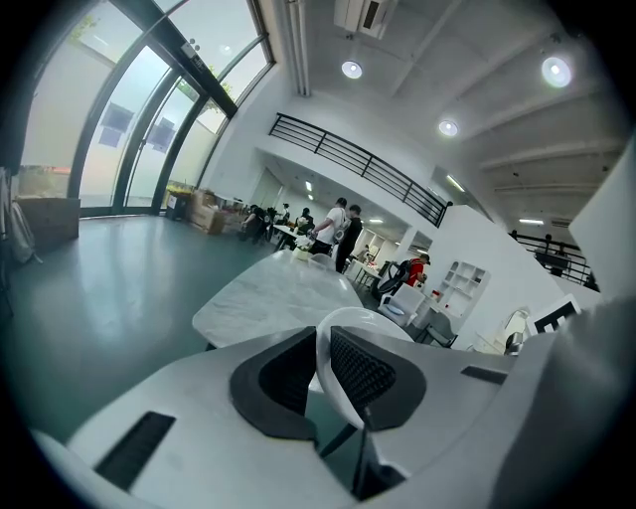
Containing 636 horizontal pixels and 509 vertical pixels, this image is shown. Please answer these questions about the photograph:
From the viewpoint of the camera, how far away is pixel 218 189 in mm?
2991

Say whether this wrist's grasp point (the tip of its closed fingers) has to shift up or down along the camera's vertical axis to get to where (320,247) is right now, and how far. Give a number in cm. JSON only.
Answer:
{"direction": "up", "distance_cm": 16.8}

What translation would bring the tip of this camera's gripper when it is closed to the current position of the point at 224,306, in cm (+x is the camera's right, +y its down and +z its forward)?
(-28.9, 10.0, 26.7)

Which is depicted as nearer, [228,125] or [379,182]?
[228,125]

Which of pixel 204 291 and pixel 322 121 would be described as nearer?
pixel 204 291

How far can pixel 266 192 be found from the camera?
5.52 m

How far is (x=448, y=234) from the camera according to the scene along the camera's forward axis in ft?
11.55

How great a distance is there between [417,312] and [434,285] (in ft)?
2.97

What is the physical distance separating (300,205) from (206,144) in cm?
452.5

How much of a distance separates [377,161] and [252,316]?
473.6 centimetres

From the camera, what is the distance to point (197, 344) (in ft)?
2.50

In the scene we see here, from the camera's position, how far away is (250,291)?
0.51 meters

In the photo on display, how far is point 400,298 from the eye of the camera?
7.171 feet

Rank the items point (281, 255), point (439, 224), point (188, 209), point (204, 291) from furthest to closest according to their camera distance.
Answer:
point (439, 224) > point (188, 209) > point (204, 291) > point (281, 255)

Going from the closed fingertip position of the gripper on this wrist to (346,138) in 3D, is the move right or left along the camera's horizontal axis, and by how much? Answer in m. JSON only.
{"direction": "right", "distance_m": 0.697}

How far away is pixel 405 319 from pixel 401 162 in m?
4.27

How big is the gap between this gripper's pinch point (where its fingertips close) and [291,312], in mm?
449

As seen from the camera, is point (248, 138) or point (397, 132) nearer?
point (248, 138)

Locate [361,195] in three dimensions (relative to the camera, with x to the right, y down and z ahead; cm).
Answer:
(108.0, -158.7, 382.9)

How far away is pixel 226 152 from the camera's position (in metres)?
2.60

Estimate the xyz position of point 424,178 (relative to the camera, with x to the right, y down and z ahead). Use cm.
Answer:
(323.5, -236.5, 385.2)

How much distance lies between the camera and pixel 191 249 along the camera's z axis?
5.678 ft

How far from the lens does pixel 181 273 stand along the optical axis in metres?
1.24

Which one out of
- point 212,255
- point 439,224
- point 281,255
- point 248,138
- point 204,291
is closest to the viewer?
point 281,255

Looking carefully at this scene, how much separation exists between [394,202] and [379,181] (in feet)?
2.42

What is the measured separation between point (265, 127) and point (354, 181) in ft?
9.47

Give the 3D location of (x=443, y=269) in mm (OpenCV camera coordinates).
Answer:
(3138, 409, 3213)
